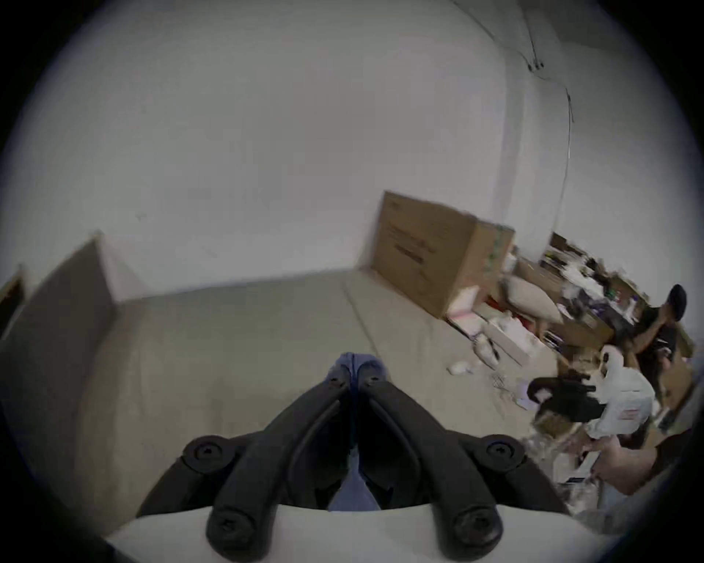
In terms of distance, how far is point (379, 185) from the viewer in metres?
1.10

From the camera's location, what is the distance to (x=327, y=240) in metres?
1.12

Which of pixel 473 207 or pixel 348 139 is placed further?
pixel 473 207

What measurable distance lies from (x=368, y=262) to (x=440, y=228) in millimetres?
577

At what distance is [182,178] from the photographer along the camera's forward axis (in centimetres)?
59.6

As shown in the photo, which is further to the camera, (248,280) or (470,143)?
(470,143)

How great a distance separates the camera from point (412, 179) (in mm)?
1163

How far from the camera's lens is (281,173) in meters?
0.82

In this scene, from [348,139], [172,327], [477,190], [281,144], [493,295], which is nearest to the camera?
[172,327]

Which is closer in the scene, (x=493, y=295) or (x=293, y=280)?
(x=293, y=280)

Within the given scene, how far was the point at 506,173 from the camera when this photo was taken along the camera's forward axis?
4.514 ft

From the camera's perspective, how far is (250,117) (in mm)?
622

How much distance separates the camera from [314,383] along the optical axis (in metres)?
0.53

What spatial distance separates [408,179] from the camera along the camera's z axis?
3.790 ft

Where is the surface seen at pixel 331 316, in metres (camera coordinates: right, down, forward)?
(-0.084, 0.136, 0.818)

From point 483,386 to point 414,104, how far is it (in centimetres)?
146.4

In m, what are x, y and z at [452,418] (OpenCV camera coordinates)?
(0.285, 0.386, 0.468)

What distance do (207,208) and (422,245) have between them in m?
0.99

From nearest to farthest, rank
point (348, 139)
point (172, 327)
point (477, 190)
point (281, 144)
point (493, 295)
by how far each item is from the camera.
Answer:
point (172, 327)
point (281, 144)
point (348, 139)
point (493, 295)
point (477, 190)

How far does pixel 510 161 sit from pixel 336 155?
164.9 centimetres

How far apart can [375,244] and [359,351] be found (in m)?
0.75

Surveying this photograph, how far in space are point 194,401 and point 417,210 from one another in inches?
44.30

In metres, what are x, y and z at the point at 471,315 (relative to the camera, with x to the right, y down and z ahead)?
(0.612, 0.169, 0.955)
